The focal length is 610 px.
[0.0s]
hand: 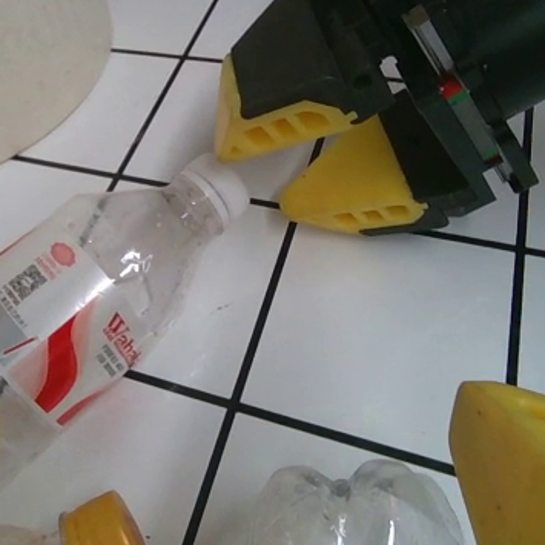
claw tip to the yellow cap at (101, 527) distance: 5 in.
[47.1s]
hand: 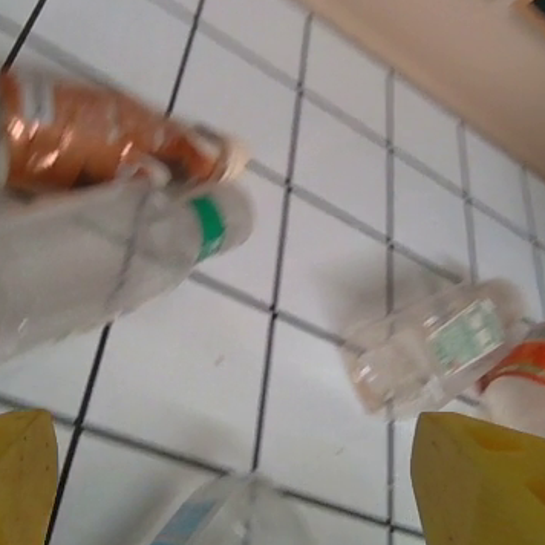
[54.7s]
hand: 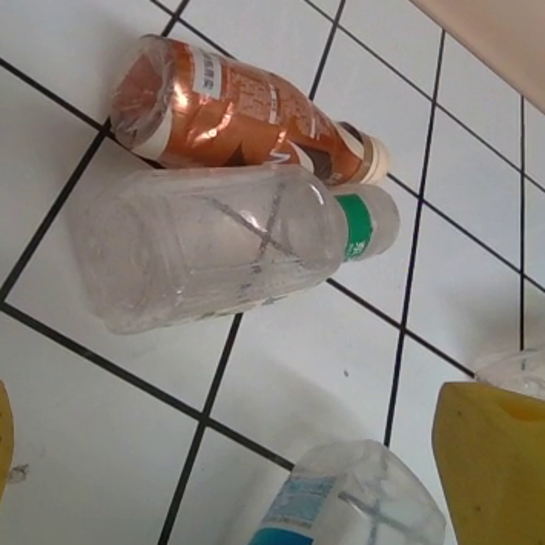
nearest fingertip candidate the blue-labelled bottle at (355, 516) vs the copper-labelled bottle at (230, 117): The blue-labelled bottle.
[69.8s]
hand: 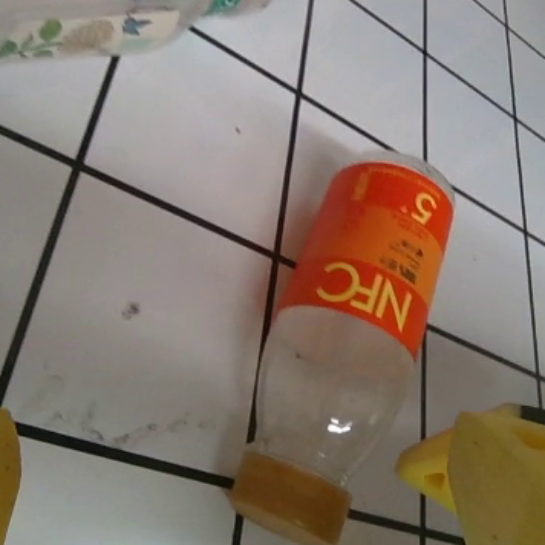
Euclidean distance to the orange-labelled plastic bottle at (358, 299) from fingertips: 6 in.
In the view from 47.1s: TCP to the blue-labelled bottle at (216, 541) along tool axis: 4 in.
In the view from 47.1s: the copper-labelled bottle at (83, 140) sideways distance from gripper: Left by 3 in.
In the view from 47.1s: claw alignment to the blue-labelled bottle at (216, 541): Left by 0 in, down by 7 in.
